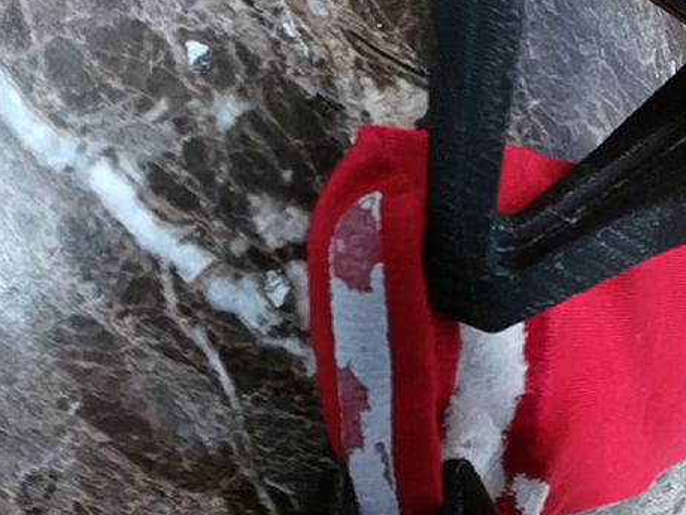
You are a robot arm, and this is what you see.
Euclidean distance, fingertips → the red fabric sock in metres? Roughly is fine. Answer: 0.04
